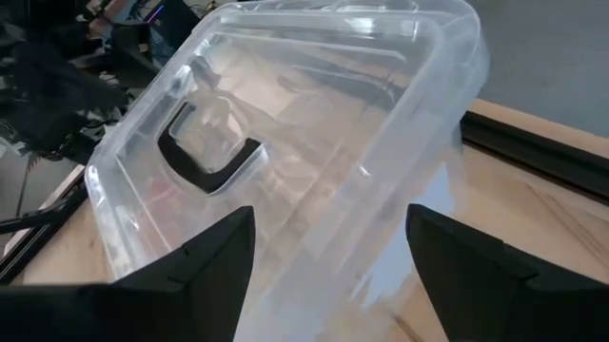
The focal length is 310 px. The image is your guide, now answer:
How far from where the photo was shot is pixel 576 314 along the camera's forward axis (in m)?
0.05

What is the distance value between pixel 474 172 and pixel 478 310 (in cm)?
18.9

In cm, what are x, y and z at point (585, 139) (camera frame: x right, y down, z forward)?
(19.1, -2.0, 20.6)

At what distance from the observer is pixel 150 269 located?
62 mm

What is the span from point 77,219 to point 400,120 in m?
0.69

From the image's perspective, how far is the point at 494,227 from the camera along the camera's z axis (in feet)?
0.68

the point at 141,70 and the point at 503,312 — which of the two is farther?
the point at 141,70

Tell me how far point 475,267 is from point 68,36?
390 mm

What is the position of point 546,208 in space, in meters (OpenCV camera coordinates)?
(0.158, 0.026, 0.198)

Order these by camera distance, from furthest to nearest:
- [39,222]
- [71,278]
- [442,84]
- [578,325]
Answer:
[39,222]
[71,278]
[442,84]
[578,325]

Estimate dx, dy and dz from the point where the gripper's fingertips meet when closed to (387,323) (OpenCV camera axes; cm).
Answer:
(4.7, 8.7, 10.0)

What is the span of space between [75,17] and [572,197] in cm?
45.5

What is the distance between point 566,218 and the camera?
0.19 metres

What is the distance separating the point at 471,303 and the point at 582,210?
0.577 ft

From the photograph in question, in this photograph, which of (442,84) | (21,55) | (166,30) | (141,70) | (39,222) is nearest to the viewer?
(442,84)

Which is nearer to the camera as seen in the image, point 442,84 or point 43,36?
point 442,84

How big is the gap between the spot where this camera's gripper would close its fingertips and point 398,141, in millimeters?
48

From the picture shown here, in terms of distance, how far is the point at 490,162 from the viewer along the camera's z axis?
0.23m

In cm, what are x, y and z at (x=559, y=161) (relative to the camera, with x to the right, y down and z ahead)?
(17.3, -0.5, 20.6)

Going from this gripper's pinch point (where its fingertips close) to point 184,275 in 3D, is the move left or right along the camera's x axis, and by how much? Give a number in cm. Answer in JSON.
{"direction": "left", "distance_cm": 3.4}

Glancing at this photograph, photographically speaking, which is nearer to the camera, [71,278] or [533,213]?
[533,213]

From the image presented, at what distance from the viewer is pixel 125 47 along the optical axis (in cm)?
32.2

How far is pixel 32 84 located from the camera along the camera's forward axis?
10.72 inches

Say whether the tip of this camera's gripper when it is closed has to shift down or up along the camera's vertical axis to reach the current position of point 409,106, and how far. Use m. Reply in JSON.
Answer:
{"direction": "up", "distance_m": 0.045}

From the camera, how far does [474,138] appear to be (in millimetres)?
248

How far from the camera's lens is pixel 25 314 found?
0.03 meters

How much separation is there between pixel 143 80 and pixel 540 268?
36.1 centimetres
